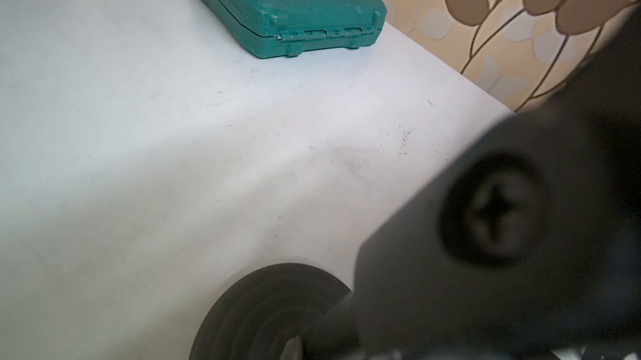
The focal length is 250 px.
Moving straight along its axis, the tool tip reaches the level of the green tool case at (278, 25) after 28.3 centimetres.
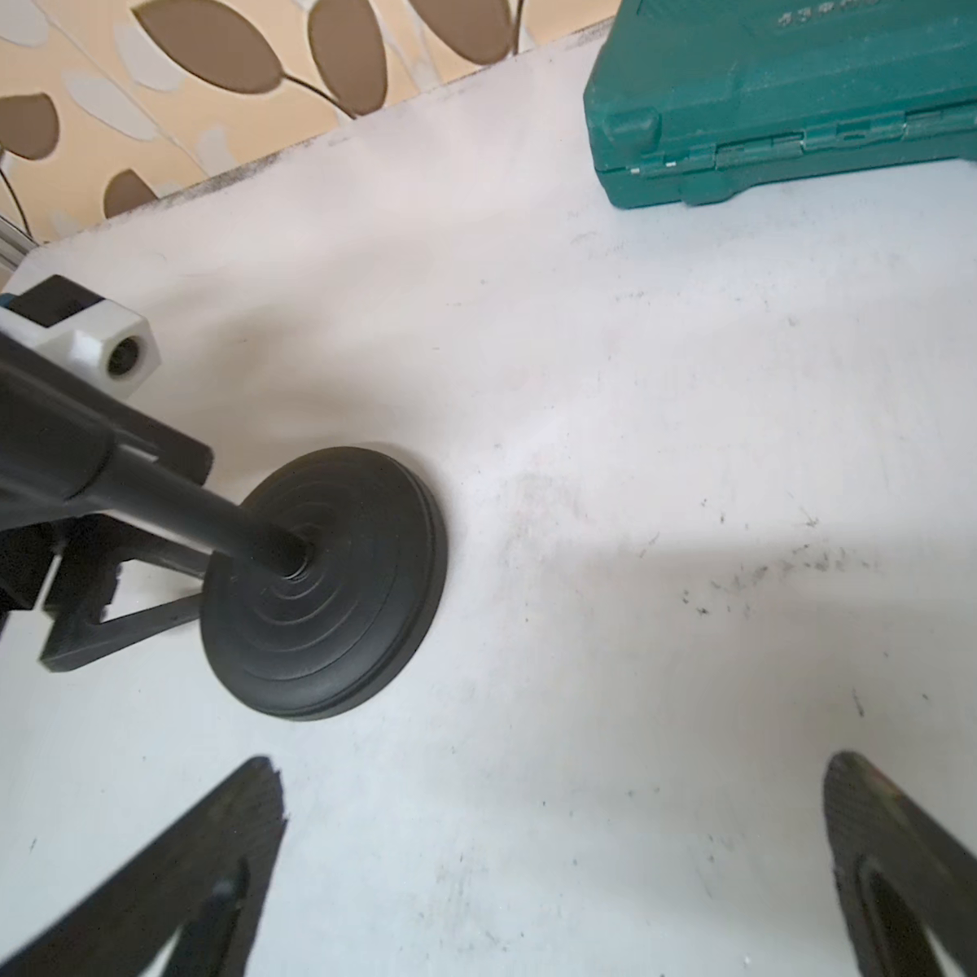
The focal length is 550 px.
Moving straight along its axis, the tool tip reaches the level of the green tool case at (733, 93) after 21.2 centimetres.
